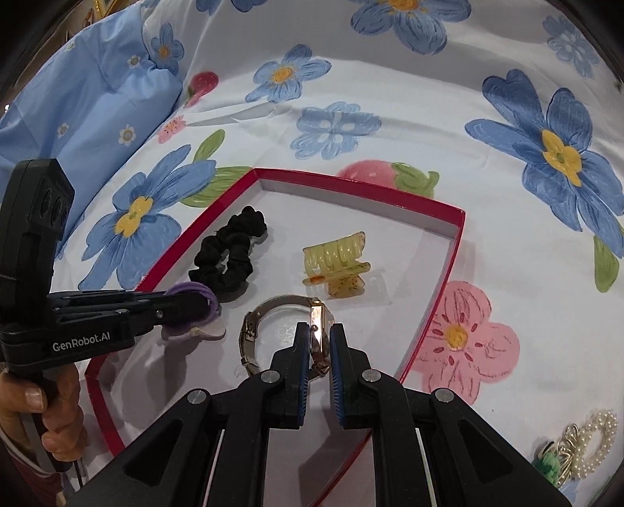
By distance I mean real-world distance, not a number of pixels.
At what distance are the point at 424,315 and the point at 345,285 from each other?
0.176ft

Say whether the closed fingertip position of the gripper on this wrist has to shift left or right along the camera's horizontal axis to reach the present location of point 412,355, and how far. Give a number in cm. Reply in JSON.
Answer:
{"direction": "right", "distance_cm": 4.3}

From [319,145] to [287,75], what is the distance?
168 millimetres

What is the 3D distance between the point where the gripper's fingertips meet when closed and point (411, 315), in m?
0.058

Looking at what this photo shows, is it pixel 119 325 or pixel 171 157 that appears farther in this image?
pixel 171 157

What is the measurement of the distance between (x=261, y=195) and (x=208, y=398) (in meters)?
0.211

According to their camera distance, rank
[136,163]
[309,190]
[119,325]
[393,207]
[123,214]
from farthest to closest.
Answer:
[136,163], [123,214], [309,190], [393,207], [119,325]

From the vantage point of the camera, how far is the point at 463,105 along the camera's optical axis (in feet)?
0.691

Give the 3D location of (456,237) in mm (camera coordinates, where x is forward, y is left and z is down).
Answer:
(153, -102, -22)

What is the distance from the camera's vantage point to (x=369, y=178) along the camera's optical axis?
7.92 inches

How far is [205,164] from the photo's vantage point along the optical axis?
282mm

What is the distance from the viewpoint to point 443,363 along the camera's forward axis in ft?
0.383

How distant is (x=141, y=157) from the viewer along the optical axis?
14.08 inches

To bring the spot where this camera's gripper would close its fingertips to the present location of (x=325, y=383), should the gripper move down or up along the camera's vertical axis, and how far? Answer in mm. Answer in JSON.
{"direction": "down", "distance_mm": 30}

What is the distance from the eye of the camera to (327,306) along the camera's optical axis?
15.4cm

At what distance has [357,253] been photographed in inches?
5.37

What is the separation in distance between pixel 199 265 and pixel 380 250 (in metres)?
0.144

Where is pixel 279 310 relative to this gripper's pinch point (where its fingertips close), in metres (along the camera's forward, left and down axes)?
(0.027, 0.026, -0.008)

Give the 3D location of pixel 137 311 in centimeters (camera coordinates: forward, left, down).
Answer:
(10.1, 9.7, 2.4)

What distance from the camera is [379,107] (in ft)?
0.788

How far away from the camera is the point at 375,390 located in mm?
71

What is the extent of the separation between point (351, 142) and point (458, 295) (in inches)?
7.75

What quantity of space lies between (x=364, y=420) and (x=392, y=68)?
0.379 m

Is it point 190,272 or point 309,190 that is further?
point 309,190

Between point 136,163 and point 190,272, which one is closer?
point 190,272

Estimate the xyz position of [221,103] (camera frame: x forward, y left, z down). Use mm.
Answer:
(337, 173, -298)

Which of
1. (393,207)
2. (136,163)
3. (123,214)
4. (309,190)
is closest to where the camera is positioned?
(393,207)
